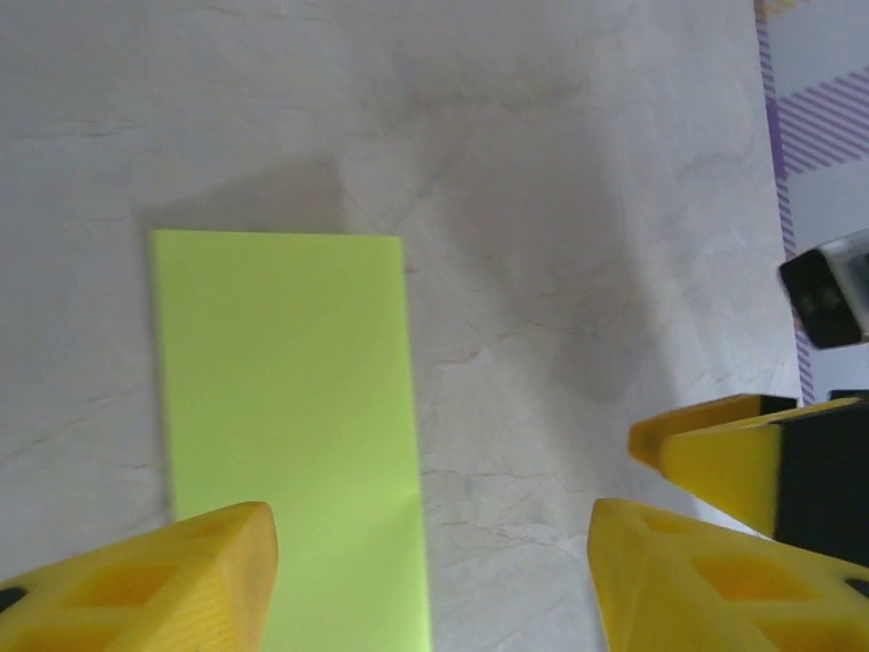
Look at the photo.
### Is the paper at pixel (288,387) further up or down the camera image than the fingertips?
Up.

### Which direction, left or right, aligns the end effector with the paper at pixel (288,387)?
Left.

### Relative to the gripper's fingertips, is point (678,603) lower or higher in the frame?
Lower.

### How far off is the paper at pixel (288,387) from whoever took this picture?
203 mm.

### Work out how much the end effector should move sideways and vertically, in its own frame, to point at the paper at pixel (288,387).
Left by 53 mm; down by 37 mm.

